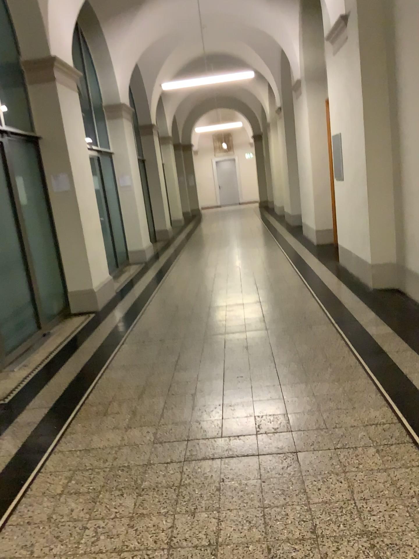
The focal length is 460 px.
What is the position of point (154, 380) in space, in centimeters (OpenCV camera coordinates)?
(-41, 82, 358)

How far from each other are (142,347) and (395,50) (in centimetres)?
376

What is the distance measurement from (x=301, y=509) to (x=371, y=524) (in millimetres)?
292

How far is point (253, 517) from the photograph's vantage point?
202 centimetres

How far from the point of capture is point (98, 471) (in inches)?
97.6

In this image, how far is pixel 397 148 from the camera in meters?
4.81

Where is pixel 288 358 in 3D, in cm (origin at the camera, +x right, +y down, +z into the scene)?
(63, 67, 367)

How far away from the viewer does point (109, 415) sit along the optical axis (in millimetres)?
3094

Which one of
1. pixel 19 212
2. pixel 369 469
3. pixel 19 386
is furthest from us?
pixel 19 212

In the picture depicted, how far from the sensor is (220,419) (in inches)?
113

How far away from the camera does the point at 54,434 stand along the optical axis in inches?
114

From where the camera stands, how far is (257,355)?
12.5ft

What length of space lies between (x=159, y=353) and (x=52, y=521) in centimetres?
205

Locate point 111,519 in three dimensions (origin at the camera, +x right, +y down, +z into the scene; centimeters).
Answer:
(-44, 112, 211)

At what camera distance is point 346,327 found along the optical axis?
4.16 meters

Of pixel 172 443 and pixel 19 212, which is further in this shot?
pixel 19 212

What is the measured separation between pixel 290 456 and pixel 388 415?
673mm

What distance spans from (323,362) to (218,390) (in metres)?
0.84

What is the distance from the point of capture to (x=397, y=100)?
15.2 feet

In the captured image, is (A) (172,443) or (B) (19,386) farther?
(B) (19,386)

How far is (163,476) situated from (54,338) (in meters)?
2.82

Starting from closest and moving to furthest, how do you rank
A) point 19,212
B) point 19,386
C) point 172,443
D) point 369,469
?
point 369,469
point 172,443
point 19,386
point 19,212

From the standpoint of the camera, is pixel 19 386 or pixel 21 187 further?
pixel 21 187
